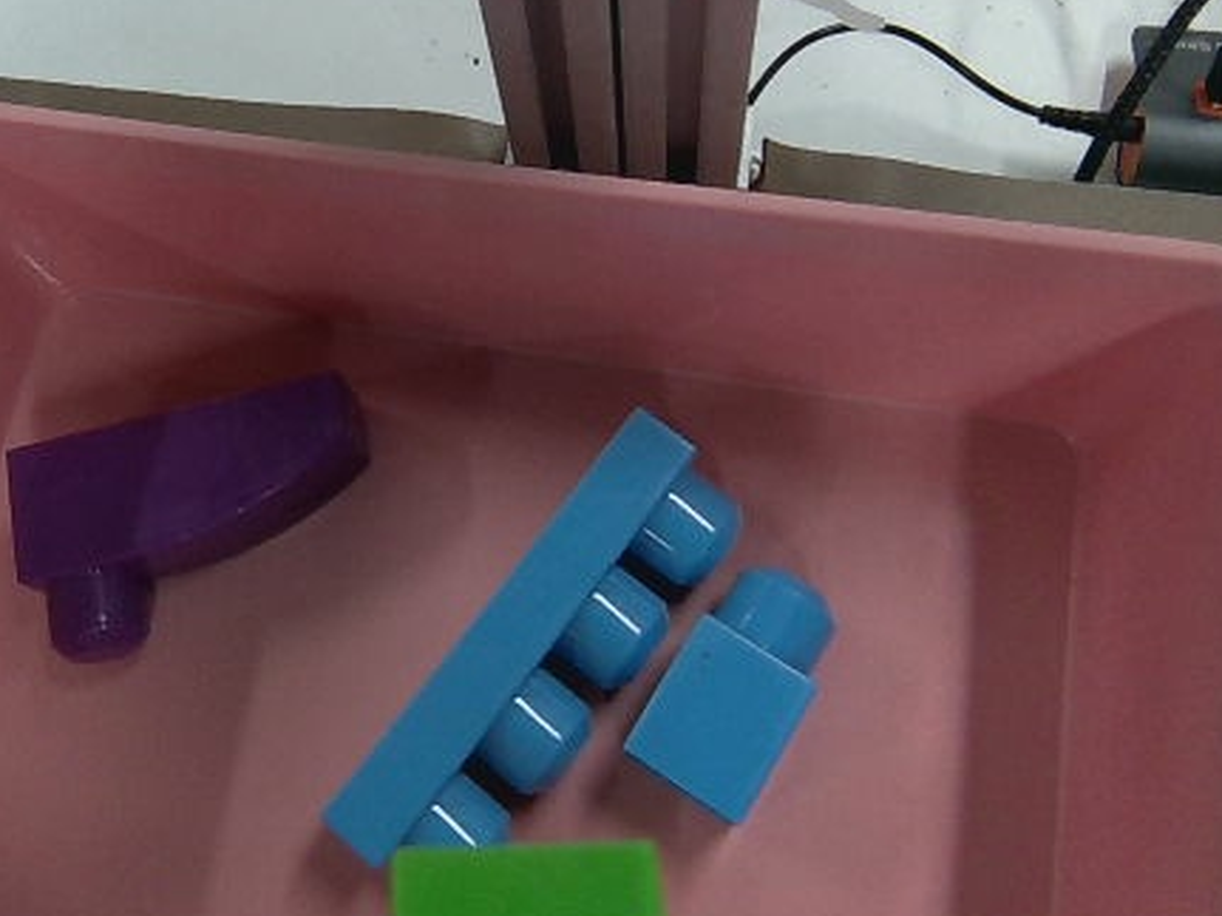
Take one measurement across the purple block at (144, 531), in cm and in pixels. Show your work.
Actual span ≈ 9.0 cm
Opposite edges: (18, 563), (348, 482)
Span in the image = √((348 − 18)² + (563 − 482)²) = 340 px
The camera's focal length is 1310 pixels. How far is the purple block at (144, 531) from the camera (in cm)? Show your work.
Depth = focal length × actual span / span in the image = 1310 × 9.0 / 340 = 34.7 cm
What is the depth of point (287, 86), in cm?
55.3
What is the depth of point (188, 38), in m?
0.569
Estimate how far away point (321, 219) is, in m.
0.328
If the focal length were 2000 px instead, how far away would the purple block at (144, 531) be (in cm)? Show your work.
Depth = focal length × actual span / span in the image = 2000 × 9.0 / 340 = 52.9 cm
